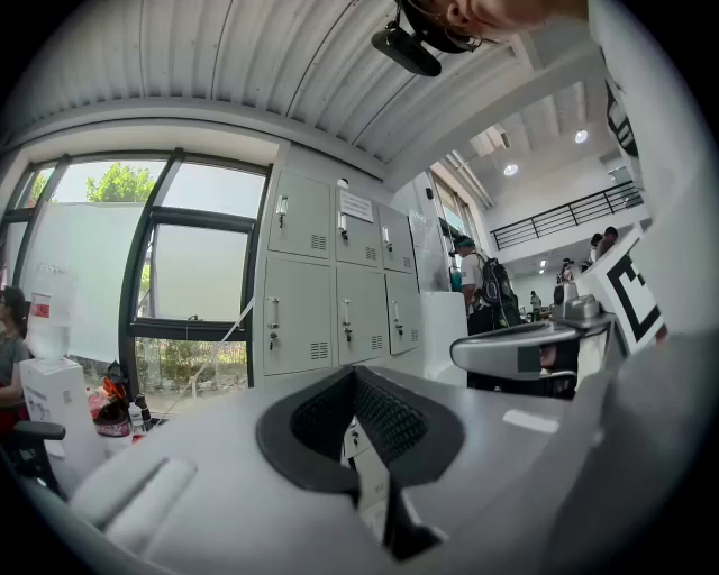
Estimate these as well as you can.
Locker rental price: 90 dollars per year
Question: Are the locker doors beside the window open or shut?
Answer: Shut

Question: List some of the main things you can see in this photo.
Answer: Lockers, windows, water dispenser, backpack, railing, people

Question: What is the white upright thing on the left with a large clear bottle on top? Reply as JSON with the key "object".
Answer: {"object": "water dispenser"}

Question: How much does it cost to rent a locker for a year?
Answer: 90 dollars

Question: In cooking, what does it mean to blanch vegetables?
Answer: Boil briefly, then cool in ice water

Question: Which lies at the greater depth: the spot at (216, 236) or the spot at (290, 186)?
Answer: spot at (216, 236)

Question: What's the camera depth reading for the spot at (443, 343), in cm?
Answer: 100.3

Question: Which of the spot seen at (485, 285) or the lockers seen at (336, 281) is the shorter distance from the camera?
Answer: lockers

